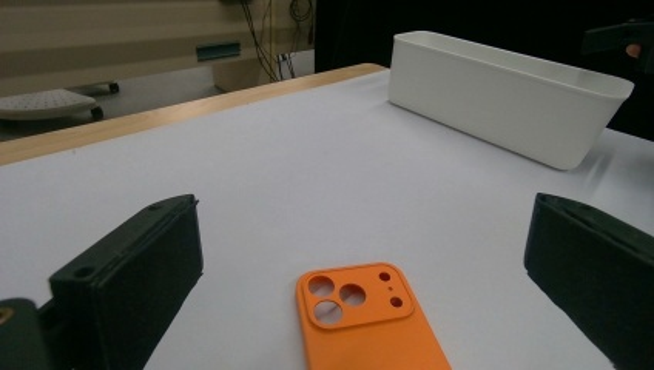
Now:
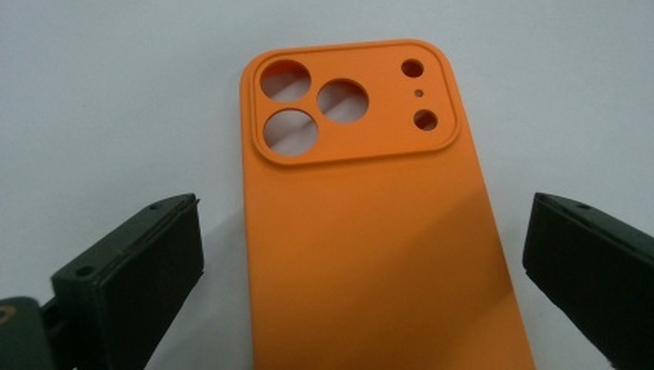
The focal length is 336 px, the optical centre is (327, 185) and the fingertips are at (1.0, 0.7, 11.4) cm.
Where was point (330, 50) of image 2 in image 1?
[342, 269]
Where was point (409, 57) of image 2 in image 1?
[382, 271]
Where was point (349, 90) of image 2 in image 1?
[354, 289]
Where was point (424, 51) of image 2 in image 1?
[389, 268]
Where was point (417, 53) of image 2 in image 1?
[385, 268]
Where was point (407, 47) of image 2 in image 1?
[380, 266]
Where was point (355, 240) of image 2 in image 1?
out of view
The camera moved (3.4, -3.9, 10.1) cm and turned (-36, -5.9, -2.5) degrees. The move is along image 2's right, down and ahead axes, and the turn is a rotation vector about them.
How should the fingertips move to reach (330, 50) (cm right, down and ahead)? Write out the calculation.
In image 1: (342, 269)
Lens distortion: small
Corrected for the turn = (342, 269) rotated by (36, 5.9, 2.5) degrees = (381, 51)
Disparity in x = 381 − 330 = 51 px
Pixels from centre = 381 − 327 = 54 px
Depth = (focal length × move right − pixels from centre × move ahead) ÷ disparity = (336 × 3.4 − 54 × 10.1) ÷ 51 = (1142.4 − 545.4) ÷ 51 = 597 ÷ 51 = 11.7 cm
Right of the camera = (x − centre x) × depth ÷ focal length = (330 − 327) × 11.7 ÷ 336 = 0.1 cm
Down from the camera = (y − centre y) × depth ÷ focal length = (50 − 185) × 11.7 ÷ 336 = -4.7 cm
Offset = (right, down, depth) − fingertips = (0.1, -4.7, 11.7) − (1.0, 0.7, 11.4) = (-0.9, -5.4, 0.3) cm
Between the fingers? no
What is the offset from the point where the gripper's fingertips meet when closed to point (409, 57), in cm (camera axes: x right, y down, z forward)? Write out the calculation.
In image 1: (382, 271)
Lens distortion: small
Corrected for the turn = (382, 271) rotated by (36, 5.9, 2.5) degrees = (423, 54)
Disparity in x = 423 − 409 = 14 px
Pixels from centre = 423 − 327 = 96 px
Depth = (focal length × move right − pixels from centre × move ahead) ÷ disparity = (336 × 3.4 − 96 × 10.1) ÷ 14 = (1142.4 − 969.6) ÷ 14 = 172.8 ÷ 14 = 12.3 cm
Right of the camera = (x − centre x) × depth ÷ focal length = (409 − 327) × 12.3 ÷ 336 = 3.0 cm
Down from the camera = (y − centre y) × depth ÷ focal length = (57 − 185) × 12.3 ÷ 336 = -4.7 cm
Offset = (right, down, depth) − fingertips = (3.0, -4.7, 12.3) − (1.0, 0.7, 11.4) = (2.0, -5.4, 0.9) cm
Between the fingers? no
